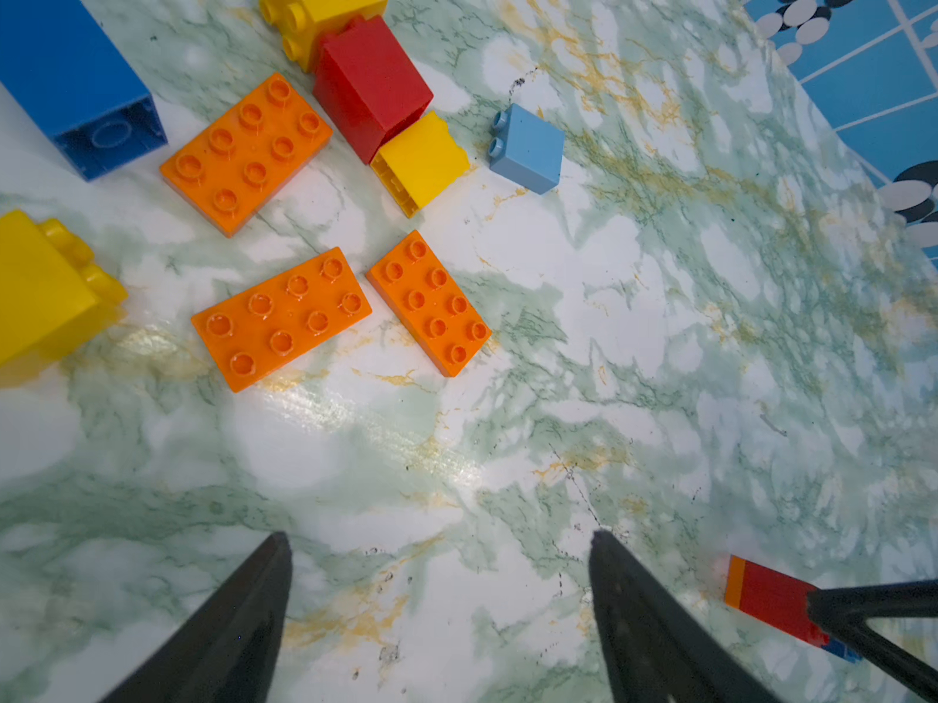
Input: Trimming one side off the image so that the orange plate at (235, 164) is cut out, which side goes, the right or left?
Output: left
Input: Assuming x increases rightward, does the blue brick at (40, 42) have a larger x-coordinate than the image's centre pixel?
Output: no
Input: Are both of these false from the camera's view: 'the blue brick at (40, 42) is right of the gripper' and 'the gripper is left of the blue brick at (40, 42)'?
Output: yes
